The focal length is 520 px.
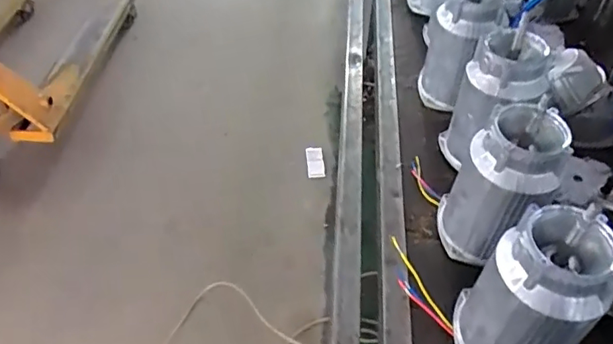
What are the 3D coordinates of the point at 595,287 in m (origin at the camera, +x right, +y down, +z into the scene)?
(0.278, 0.111, 0.499)

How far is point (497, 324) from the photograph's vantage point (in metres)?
0.574

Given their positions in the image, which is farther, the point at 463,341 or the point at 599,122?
the point at 599,122

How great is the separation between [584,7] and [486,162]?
831mm

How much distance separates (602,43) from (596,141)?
41.1cm

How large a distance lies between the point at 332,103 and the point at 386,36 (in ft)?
4.051

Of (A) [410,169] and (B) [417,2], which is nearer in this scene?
(A) [410,169]

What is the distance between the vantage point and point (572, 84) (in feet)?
2.882

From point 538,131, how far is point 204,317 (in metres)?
1.259

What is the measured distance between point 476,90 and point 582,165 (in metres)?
0.193

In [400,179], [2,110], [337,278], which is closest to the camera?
[337,278]

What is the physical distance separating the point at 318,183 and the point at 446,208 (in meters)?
1.184

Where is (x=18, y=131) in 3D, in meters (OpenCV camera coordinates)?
(-1.043, -0.145, 1.879)

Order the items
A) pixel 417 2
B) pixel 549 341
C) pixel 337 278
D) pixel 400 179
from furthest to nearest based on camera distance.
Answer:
1. pixel 417 2
2. pixel 400 179
3. pixel 337 278
4. pixel 549 341

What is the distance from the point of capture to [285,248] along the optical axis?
6.464 feet

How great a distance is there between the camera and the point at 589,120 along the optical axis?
90.4cm

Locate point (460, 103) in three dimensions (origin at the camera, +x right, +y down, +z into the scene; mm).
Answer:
(249, -111, 837)

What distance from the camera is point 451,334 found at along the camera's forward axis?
669 millimetres

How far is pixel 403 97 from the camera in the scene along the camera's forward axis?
984 millimetres

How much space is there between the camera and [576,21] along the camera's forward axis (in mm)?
1260

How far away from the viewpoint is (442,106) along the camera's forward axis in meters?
0.968

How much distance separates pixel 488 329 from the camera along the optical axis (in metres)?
0.592
